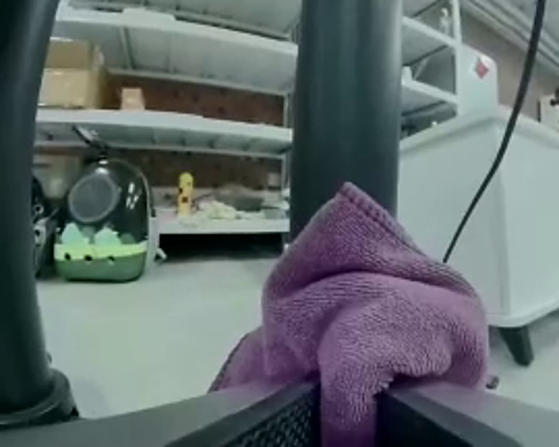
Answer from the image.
which of the spot at x=75, y=147 and the spot at x=253, y=282 does the camera see from farther away Answer: the spot at x=75, y=147
Say whether the spot at x=547, y=433 is located less than 30 millimetres from the camera that shot this. Yes or no? Answer: no
Give me the direct distance from the spot at x=516, y=334 to the spot at x=547, y=433. [mm] Answer: 495 millimetres
Quick one: depth of the spot at x=516, y=334, in mm? Answer: 403 millimetres
Could you check if the spot at x=425, y=36 is closer to the camera than 4000 millimetres? Yes or no? Answer: yes
